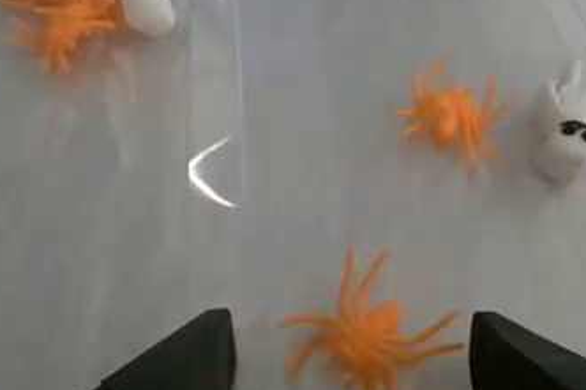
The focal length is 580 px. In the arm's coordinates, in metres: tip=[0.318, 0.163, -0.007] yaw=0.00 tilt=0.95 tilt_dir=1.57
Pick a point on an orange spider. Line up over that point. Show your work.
Orange spider: at (360, 345)
Spot straight below the gripper: (362, 350)
Error right in the picture ≈ 0.000 m
Error up in the picture ≈ 0.001 m
Picture right, in the arm's axes = (cos(yaw), sin(yaw)) = (cos(0.00), sin(0.00)) = (1.000, 0.000)
Picture up, in the arm's axes = (-sin(yaw), cos(yaw)) = (0.000, 1.000)
Move = error right · picture right + error up · picture up = 0.000 · (1.000, 0.000) + 0.001 · (0.000, 1.000) = (0.000, 0.001) m
New position = tip + move = (0.318, 0.163) + (0.000, 0.001) = (0.318, 0.164) m
Length of the move = √(0.000² + 0.001²) = 0.001 m
Lined up before the move (within 0.02 m)? 0.001 < 0.02, so yes
